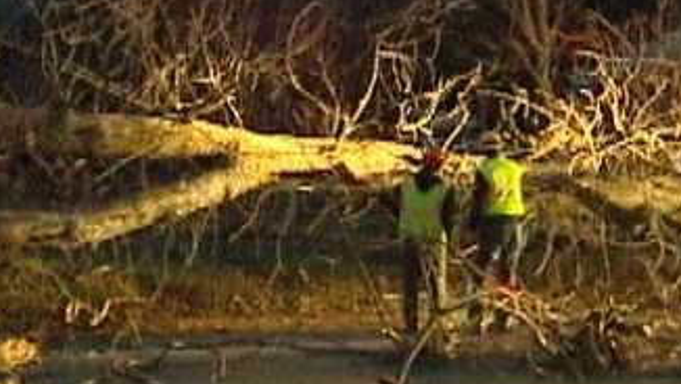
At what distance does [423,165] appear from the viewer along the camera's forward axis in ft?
47.8

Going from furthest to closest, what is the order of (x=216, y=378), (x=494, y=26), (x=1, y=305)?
(x=494, y=26)
(x=1, y=305)
(x=216, y=378)

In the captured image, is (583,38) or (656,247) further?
(583,38)

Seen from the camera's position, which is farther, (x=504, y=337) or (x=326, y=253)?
(x=326, y=253)

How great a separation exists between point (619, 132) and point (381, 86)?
249cm

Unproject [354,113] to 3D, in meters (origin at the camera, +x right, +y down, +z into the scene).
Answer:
(0.13, -0.75, 16.58)

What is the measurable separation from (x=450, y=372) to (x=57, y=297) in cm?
436

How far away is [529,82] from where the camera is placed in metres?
22.4

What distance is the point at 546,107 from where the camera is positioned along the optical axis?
17.0 metres

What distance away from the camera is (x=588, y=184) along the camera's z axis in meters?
16.5

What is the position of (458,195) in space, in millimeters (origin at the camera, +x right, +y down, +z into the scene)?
(1010, 26, 15012)

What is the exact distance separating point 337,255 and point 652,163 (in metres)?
3.94

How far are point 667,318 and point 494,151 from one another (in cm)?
250

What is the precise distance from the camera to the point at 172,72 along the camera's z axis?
598 inches

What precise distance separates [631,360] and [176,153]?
4.29 metres

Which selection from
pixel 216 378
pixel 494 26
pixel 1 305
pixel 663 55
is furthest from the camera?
pixel 494 26

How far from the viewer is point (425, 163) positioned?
1452cm

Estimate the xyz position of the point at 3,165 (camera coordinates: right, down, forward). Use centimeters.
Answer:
(-285, -22, 1456)

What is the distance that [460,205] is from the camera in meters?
14.9

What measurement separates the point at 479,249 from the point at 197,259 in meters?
4.32

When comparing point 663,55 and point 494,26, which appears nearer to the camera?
point 663,55

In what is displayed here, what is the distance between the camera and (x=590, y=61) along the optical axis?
21.0m

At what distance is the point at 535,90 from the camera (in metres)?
20.7
